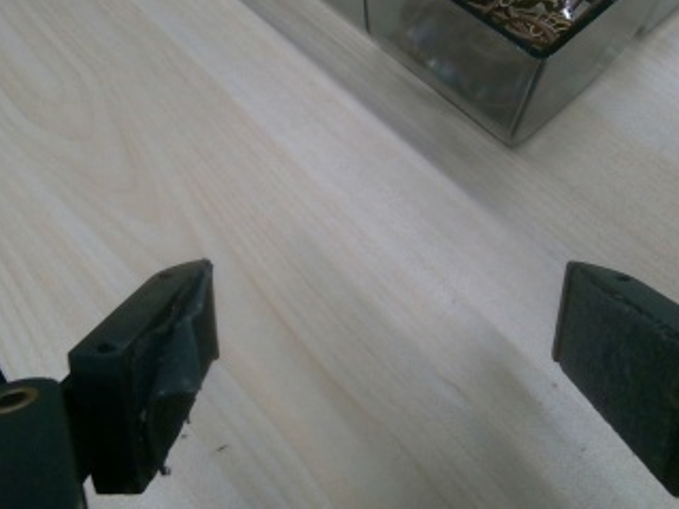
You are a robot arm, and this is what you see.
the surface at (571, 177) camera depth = 141 mm
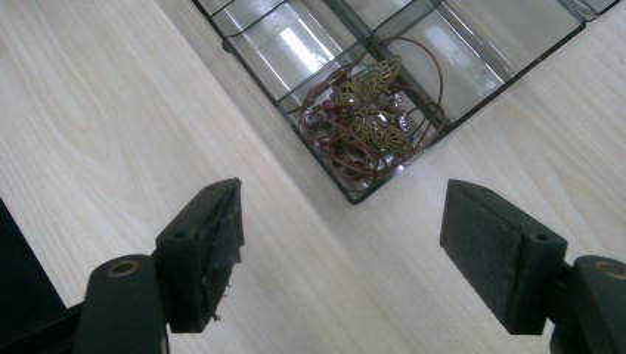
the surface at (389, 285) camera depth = 165 mm
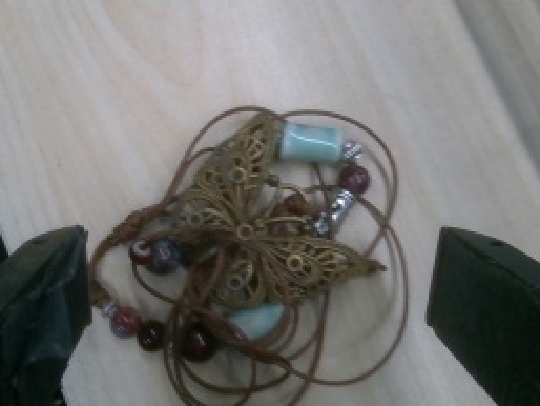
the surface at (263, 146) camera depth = 118 mm
